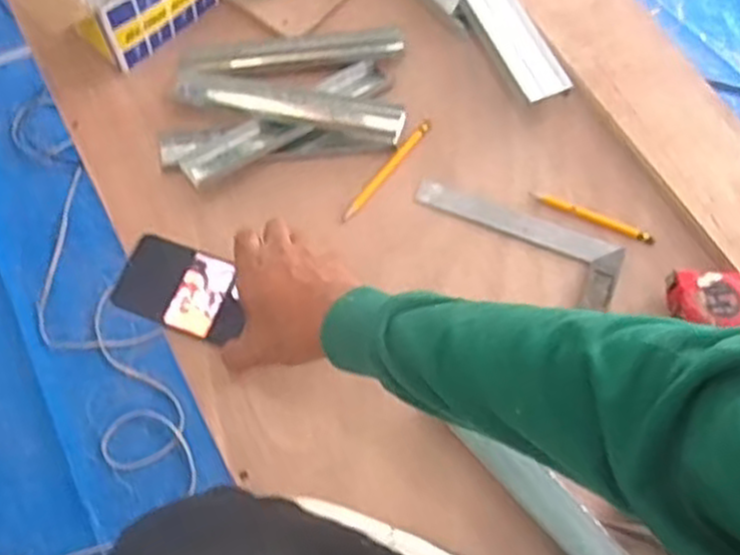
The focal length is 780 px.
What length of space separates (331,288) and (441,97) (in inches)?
11.45

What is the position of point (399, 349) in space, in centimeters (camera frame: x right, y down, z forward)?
(1.9, 4.6, 50.8)

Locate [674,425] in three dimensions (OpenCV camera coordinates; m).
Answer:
(0.146, 0.071, 0.376)

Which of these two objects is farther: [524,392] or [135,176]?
[135,176]

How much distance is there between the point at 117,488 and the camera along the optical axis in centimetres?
127.7

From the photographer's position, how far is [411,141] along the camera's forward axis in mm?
762

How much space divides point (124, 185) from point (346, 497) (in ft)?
1.168

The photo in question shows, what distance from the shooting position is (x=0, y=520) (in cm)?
126.8

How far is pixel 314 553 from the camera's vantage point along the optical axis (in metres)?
0.536

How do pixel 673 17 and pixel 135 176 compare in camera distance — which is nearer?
pixel 135 176

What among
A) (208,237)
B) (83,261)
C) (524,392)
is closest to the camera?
(524,392)

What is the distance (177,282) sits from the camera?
2.262ft

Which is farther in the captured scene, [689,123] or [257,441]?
[689,123]

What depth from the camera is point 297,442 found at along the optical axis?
647 millimetres

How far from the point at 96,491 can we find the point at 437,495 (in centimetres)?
82.7

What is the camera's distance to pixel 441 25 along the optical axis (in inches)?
31.86

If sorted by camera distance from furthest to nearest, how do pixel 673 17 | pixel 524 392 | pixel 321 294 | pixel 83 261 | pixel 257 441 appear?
pixel 673 17
pixel 83 261
pixel 257 441
pixel 321 294
pixel 524 392

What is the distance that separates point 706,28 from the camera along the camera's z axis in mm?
1680

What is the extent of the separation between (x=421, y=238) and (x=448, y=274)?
4.4 cm

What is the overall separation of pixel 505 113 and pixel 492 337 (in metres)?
0.369

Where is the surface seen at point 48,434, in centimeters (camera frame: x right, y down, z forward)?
(-53.7, 26.2, 131.1)

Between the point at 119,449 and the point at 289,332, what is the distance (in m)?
0.834

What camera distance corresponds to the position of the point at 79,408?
132.4 cm
